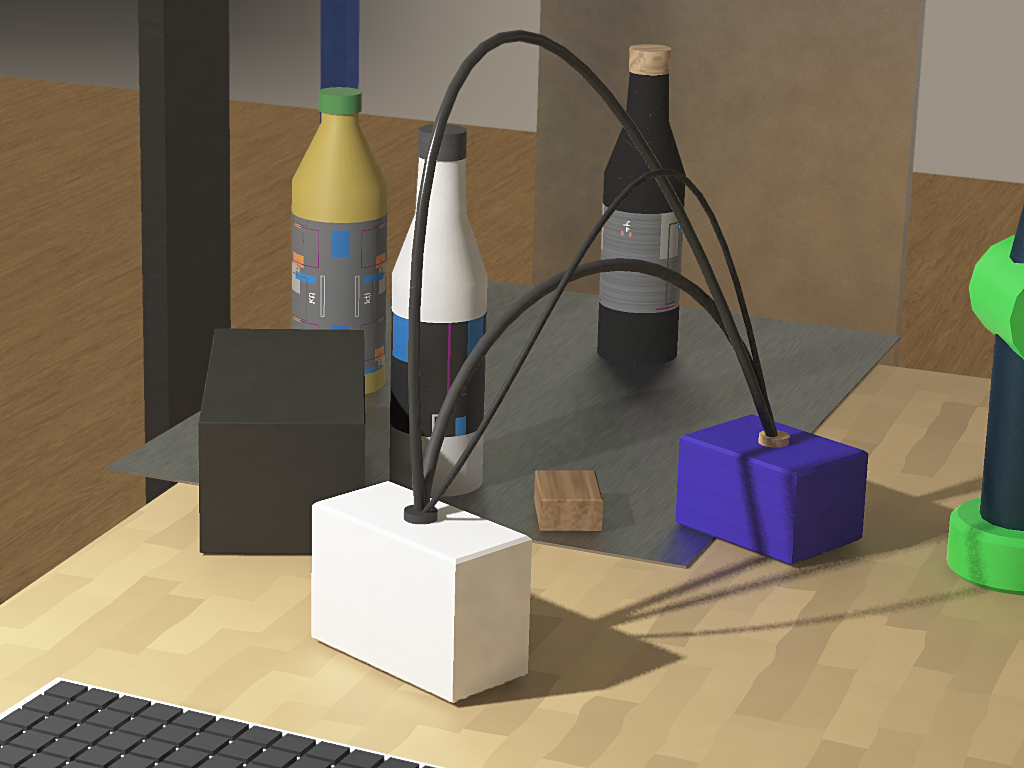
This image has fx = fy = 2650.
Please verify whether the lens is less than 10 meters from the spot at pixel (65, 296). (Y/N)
Y
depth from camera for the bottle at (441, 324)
1.64 meters
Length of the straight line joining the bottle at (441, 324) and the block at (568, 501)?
0.14 meters
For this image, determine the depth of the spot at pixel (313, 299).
1.85 meters
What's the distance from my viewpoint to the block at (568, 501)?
1.62 meters
